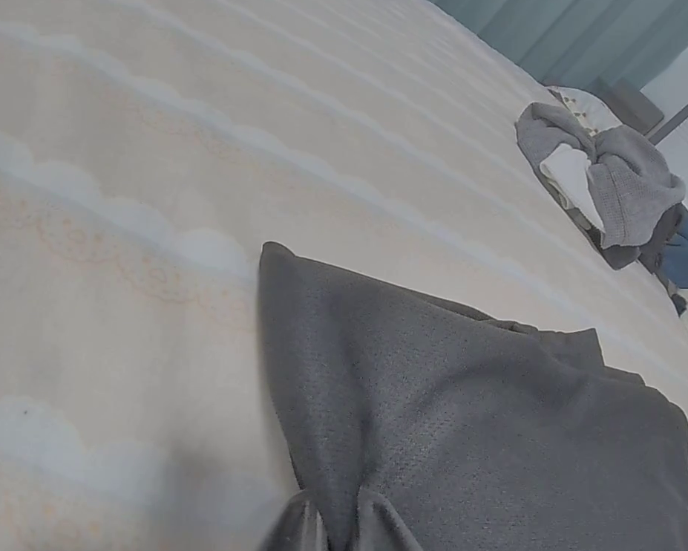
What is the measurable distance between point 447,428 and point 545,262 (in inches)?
7.91

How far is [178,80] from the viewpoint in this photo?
174 mm

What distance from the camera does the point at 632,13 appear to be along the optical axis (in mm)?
1138

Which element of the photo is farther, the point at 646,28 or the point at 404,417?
the point at 646,28

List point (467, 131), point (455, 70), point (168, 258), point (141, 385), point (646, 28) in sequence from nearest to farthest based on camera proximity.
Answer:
point (141, 385) < point (168, 258) < point (467, 131) < point (455, 70) < point (646, 28)

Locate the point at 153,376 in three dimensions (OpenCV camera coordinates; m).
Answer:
(-0.052, 0.027, 0.096)

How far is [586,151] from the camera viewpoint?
0.430 meters

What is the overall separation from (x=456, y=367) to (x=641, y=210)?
1.176 ft

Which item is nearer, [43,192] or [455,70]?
[43,192]

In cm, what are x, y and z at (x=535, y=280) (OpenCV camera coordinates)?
(13.1, 0.2, 24.8)

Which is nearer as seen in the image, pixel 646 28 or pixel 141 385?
pixel 141 385

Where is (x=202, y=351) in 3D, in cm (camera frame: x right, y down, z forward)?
(-4.2, 2.2, 10.8)

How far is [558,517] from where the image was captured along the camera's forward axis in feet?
0.422

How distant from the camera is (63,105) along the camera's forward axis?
0.129m

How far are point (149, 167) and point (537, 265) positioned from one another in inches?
9.93

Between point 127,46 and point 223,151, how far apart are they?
0.091m

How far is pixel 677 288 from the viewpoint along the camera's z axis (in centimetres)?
50.6

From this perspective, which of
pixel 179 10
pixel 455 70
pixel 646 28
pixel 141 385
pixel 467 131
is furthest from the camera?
pixel 646 28

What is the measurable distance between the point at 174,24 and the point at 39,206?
169mm

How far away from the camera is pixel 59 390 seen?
80 millimetres

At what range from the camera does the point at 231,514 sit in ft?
0.280

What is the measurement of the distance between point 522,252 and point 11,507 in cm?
29.3

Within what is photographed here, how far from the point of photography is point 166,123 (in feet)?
0.503
